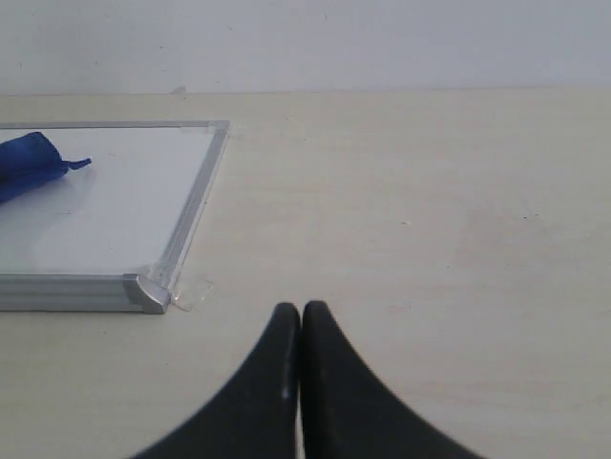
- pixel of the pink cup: not in this picture
- larger camera distance the spot at pixel x=141, y=321 or the spot at pixel x=321, y=238: the spot at pixel x=321, y=238
- 3D distance between the spot at pixel x=550, y=93 and the spot at pixel x=239, y=258: 465 mm
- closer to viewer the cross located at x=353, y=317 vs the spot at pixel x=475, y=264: not in this picture
